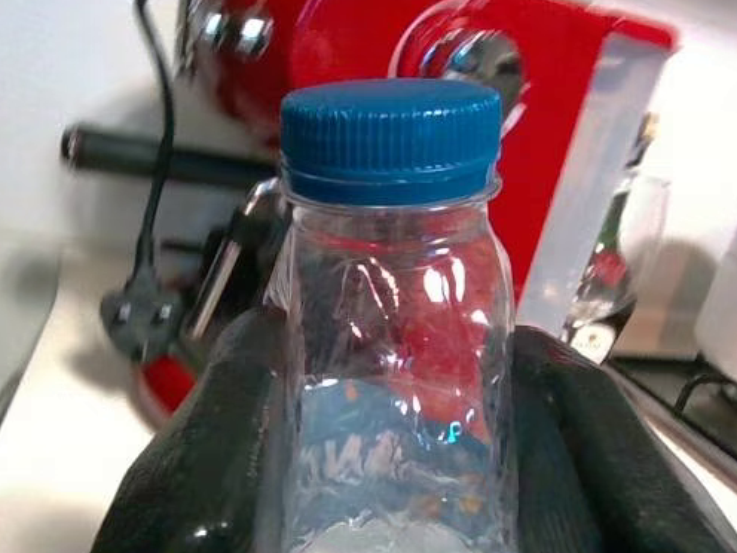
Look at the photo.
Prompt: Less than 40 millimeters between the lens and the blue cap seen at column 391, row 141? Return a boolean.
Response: False

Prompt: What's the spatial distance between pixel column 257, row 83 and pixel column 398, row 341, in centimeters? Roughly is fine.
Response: 21 centimeters.

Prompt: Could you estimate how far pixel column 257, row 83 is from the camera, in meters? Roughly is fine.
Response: 0.26 meters.

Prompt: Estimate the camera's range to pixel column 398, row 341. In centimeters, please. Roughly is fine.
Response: 9 centimeters.

